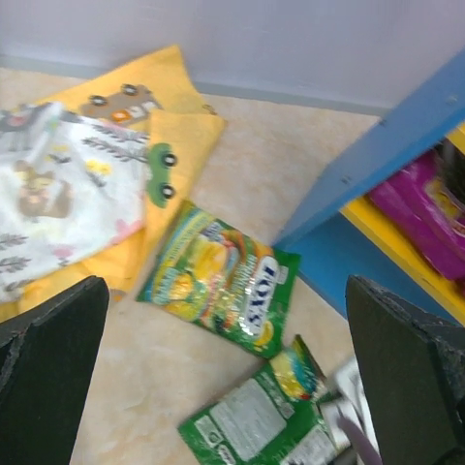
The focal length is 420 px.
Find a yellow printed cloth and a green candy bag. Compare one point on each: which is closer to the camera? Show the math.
Yellow printed cloth: at (142, 96), depth ≈ 55.5 cm
Green candy bag: at (220, 280), depth ≈ 46.2 cm
Compare the depths: 46.2 < 55.5
Answer: green candy bag
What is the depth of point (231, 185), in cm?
56.2
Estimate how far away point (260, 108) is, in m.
0.650
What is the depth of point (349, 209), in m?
0.426
